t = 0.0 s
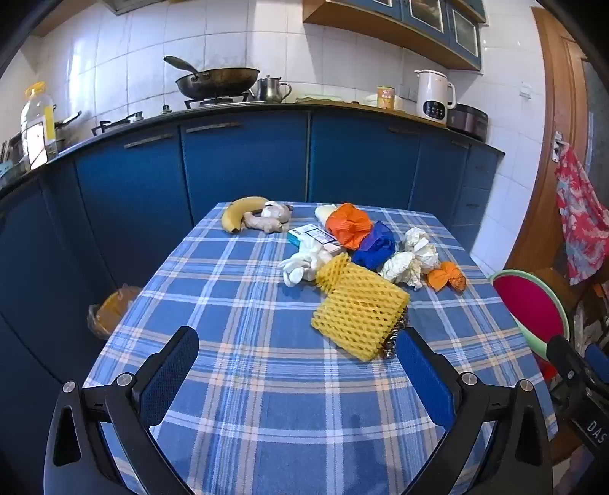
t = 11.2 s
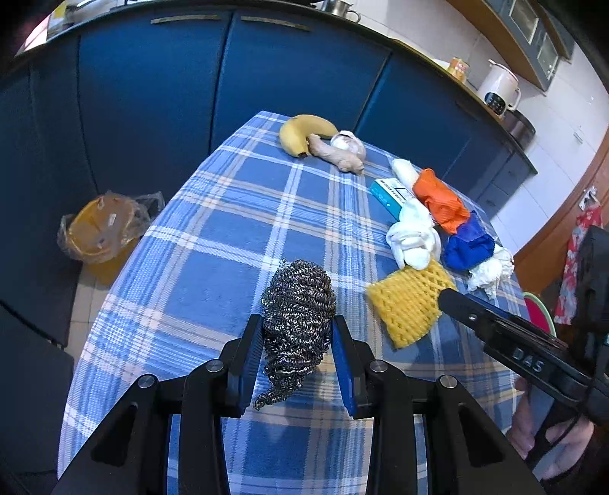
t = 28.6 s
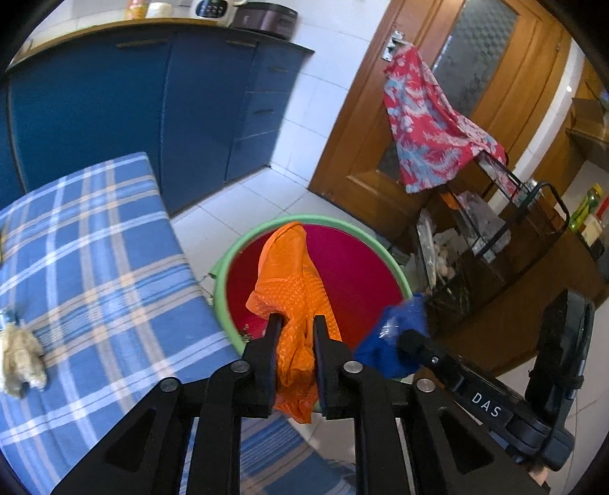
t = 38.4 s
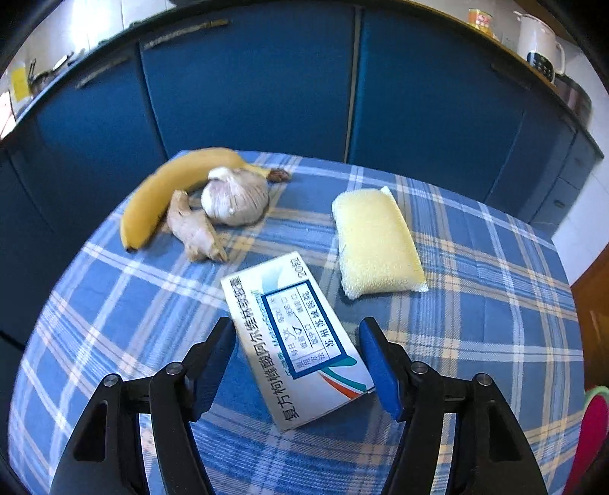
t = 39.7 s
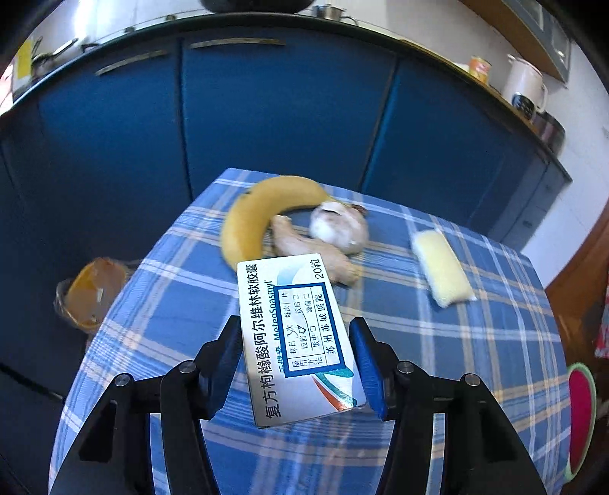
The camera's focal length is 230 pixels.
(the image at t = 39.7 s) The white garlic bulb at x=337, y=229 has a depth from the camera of 19.8 centimeters.
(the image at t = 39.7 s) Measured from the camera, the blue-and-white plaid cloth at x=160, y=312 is 15.2 centimeters away.
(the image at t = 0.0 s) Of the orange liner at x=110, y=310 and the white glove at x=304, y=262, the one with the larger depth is the orange liner.
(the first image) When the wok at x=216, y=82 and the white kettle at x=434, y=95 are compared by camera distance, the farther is the white kettle.
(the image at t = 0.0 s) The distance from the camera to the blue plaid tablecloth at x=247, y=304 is 27.6 centimeters.
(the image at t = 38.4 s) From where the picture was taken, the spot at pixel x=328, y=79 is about 31.4 centimeters away.
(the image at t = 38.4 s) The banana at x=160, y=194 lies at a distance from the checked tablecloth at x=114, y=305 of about 10.3 centimeters.
